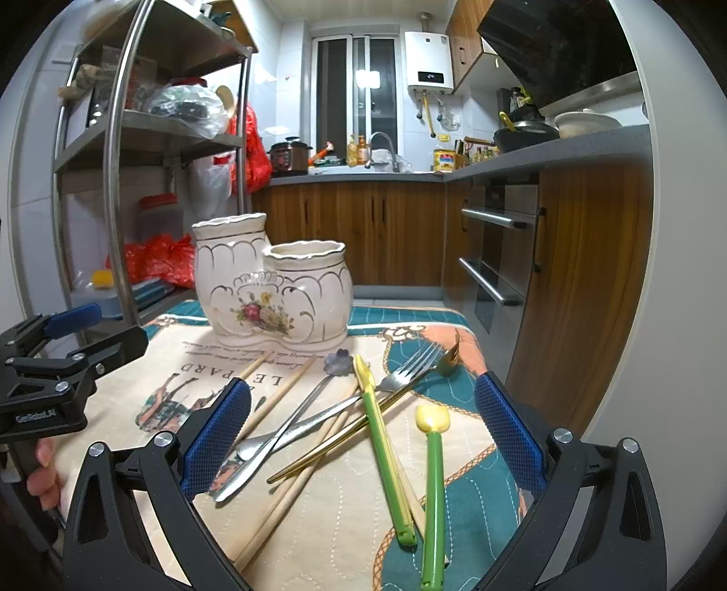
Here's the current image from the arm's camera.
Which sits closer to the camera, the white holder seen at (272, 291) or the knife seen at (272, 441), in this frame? knife
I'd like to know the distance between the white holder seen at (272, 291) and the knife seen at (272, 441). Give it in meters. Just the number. 0.136
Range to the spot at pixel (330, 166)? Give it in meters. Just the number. 2.030
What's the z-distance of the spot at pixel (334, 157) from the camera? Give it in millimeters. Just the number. 2033
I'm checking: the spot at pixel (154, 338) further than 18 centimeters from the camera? Yes
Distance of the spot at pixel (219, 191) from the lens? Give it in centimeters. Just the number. 97.4
